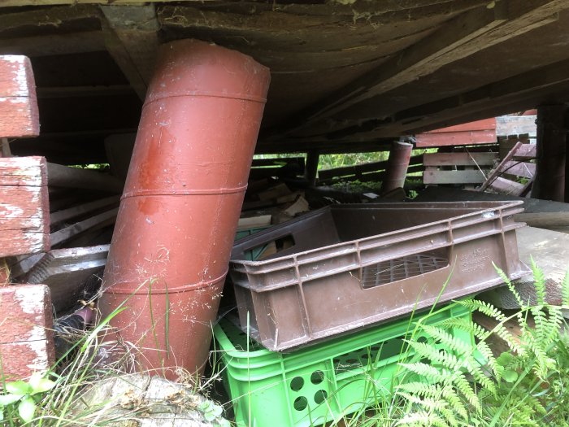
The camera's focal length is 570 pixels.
How long is the large rust-brown metal pipe at pixel 182,201 physically? Report lengths in m.
Maybe 0.612 m.
Does the large rust-brown metal pipe at pixel 182,201 fit in 0.11 m of space side to side? Write 1 for yes and 0 for no.
0
what depth is the large rust-brown metal pipe at pixel 182,201 at
Report lengths in m.
Roughly 1.049 m.
